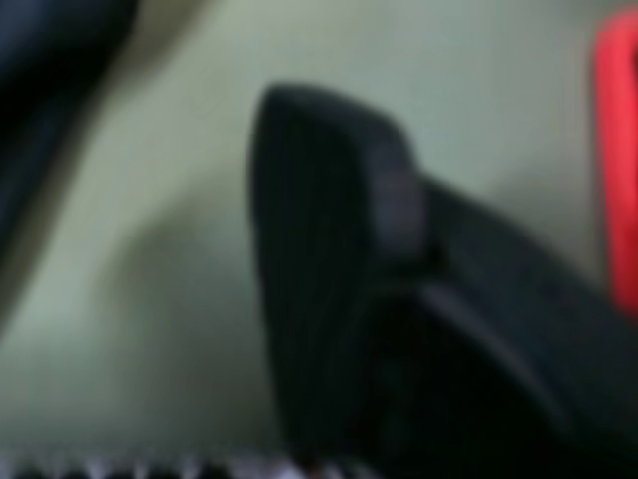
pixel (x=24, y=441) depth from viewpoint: 0.153 m
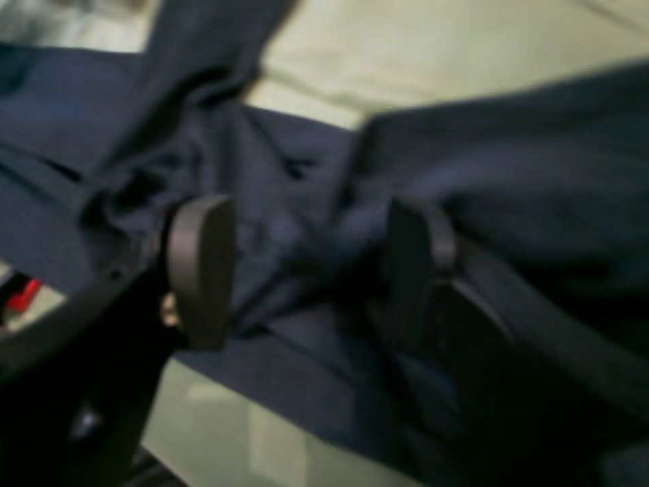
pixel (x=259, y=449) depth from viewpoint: 0.161 m
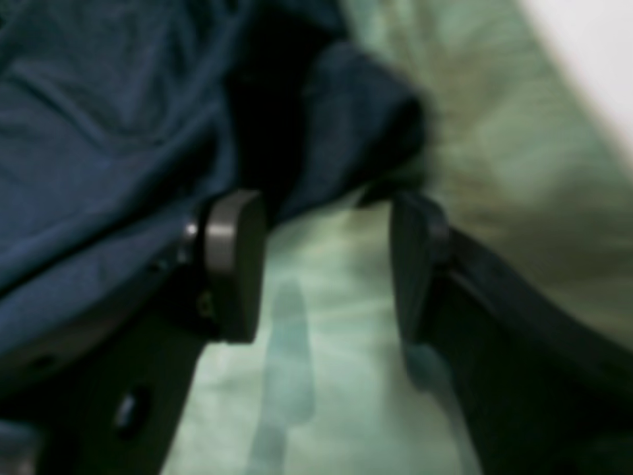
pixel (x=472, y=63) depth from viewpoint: 0.138 m
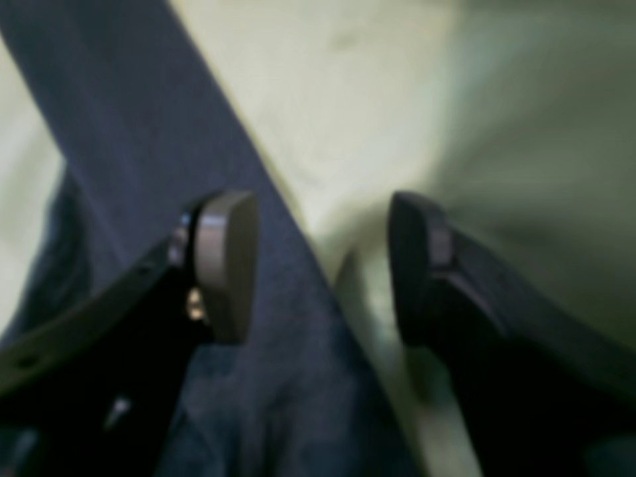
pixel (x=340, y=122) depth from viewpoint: 0.162 m
